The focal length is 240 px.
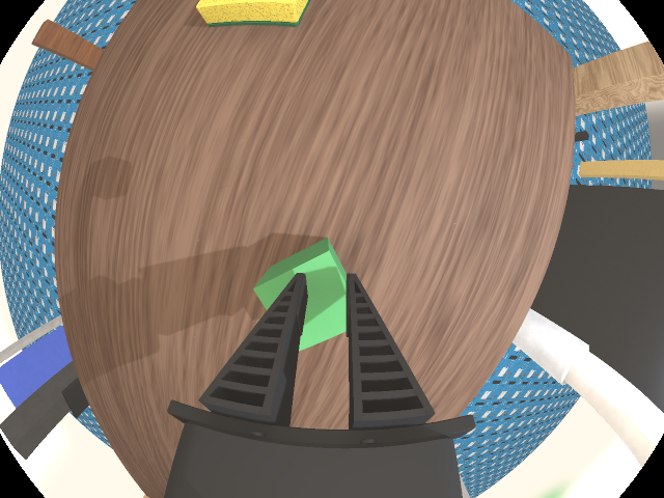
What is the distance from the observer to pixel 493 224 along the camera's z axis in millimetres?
188

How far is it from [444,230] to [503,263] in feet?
0.274

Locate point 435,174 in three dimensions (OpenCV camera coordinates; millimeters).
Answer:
(86, -62, 178)

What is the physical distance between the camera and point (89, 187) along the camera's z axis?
0.537ft

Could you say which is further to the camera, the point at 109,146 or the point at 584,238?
the point at 584,238

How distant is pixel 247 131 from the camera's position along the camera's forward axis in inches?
6.55

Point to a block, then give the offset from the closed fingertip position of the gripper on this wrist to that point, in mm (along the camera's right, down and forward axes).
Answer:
(320,291), offset (-4, 5, 8)

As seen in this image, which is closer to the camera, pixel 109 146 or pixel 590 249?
pixel 109 146

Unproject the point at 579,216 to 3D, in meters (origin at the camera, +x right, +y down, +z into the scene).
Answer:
(1.259, -0.166, 0.719)

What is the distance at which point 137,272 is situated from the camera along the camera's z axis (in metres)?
0.185

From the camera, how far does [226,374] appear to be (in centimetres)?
6.8

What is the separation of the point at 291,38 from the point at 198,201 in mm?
167

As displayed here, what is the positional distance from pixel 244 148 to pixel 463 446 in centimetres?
262.9

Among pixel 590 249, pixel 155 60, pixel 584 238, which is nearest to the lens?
pixel 155 60

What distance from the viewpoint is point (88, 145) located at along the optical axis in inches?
6.03

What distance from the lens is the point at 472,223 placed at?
187 mm

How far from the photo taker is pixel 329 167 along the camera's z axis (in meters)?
0.175

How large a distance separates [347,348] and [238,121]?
22.0 centimetres
